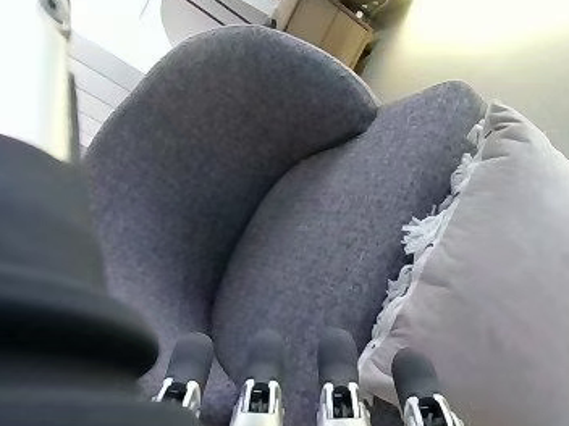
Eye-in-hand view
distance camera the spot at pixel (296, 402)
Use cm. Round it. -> Its depth is about 65 centimeters.
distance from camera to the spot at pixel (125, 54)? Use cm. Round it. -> 209 centimeters from the camera.
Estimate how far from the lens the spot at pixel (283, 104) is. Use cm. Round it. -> Somewhere near 96 centimeters.
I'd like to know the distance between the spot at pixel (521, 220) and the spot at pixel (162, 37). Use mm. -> That's roughly 1868 millimeters.
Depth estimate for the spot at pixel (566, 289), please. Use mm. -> I'd say 583 millimeters.
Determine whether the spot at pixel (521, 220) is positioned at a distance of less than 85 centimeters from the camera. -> Yes
